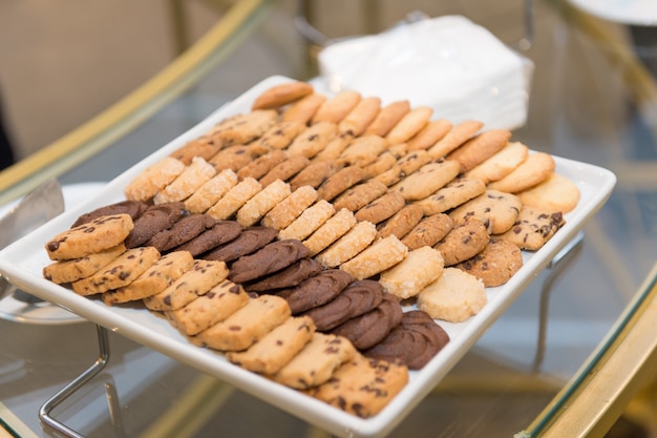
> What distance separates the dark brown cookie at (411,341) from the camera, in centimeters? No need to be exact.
72
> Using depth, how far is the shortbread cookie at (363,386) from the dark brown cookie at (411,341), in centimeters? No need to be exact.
5
